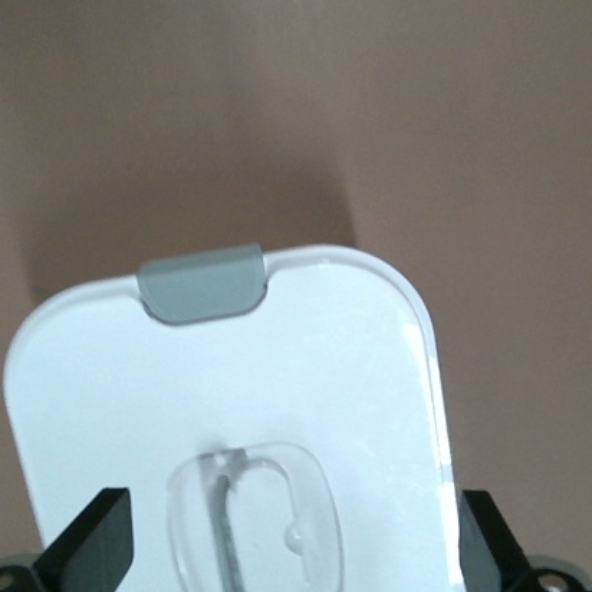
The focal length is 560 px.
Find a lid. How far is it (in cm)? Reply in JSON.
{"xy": [266, 421], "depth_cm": 31.1}
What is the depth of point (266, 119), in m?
0.421
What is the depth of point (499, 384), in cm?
47.5
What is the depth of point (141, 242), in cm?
42.9
